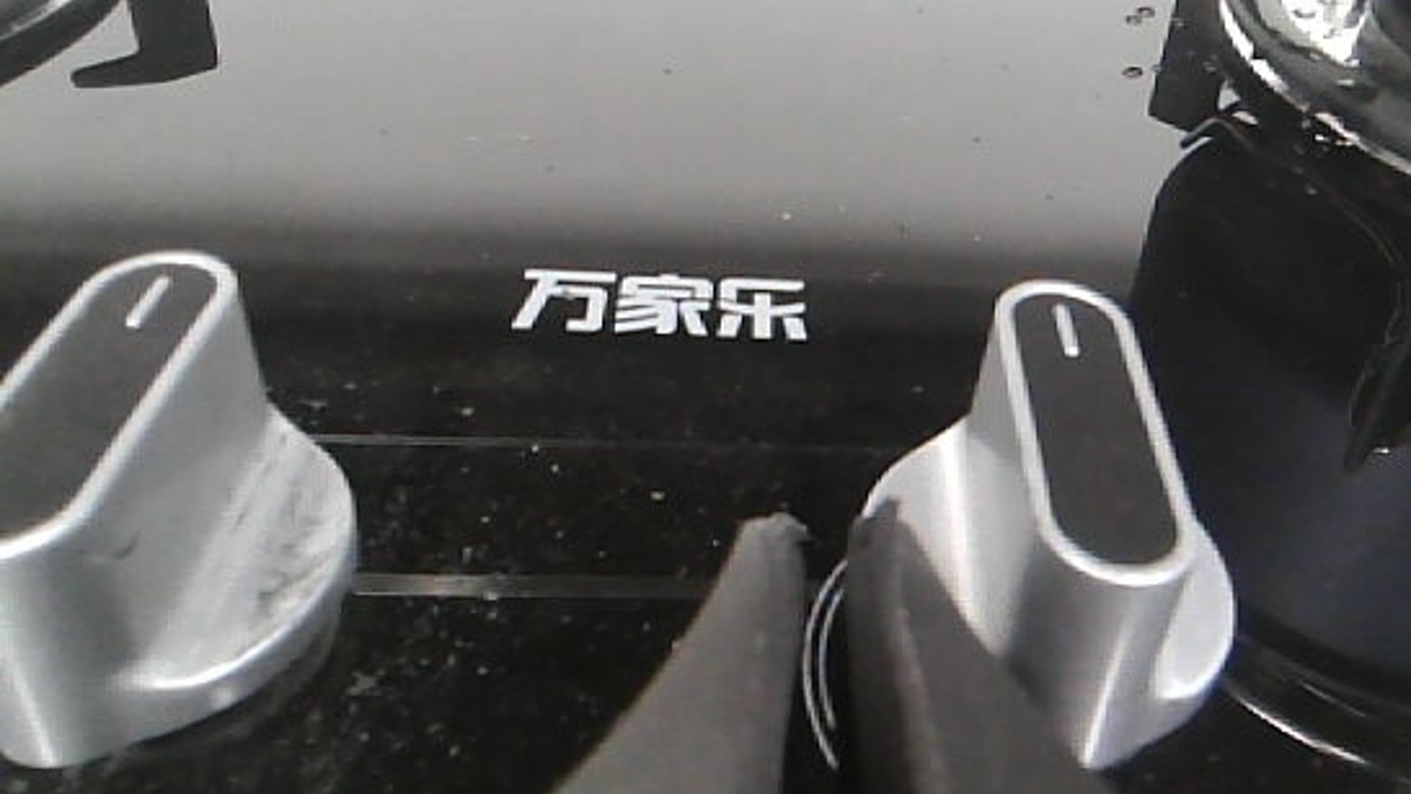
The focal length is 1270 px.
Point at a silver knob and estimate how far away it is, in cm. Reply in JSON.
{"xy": [174, 521], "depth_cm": 13.4}
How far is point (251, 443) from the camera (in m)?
0.152
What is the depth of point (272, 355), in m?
0.200
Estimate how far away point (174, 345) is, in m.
0.138
